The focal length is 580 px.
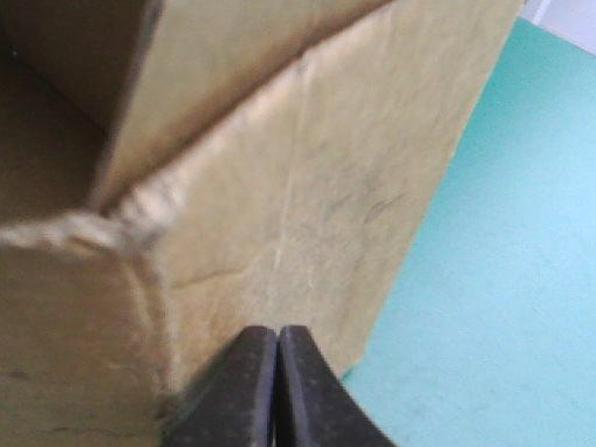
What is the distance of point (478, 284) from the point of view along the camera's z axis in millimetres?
307

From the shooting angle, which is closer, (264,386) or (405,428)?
(264,386)

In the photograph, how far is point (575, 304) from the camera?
30.8cm

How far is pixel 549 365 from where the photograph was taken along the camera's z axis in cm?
28.4

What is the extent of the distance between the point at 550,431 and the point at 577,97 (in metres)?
0.259

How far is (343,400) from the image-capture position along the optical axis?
9.0 cm

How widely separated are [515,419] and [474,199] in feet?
0.425

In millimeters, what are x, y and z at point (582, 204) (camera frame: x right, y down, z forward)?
(169, -12, 357)

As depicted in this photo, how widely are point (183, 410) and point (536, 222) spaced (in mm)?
286

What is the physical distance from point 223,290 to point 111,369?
0.022 meters

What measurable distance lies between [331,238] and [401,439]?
14.7cm

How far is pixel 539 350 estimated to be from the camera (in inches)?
11.32

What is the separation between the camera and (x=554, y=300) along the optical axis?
1.012ft

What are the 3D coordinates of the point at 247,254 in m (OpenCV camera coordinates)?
(-0.009, 0.005, 0.102)

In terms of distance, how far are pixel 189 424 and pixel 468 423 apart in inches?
8.19

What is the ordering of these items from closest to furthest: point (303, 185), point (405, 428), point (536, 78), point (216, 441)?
point (216, 441), point (303, 185), point (405, 428), point (536, 78)

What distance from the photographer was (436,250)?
316 millimetres

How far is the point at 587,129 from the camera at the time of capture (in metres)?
0.404

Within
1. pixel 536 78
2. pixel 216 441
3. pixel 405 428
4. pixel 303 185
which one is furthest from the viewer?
pixel 536 78

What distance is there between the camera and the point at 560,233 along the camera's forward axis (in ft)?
1.112

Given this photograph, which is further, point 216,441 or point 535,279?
point 535,279

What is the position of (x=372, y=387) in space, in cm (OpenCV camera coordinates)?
(3.3, 7.3, 26.1)
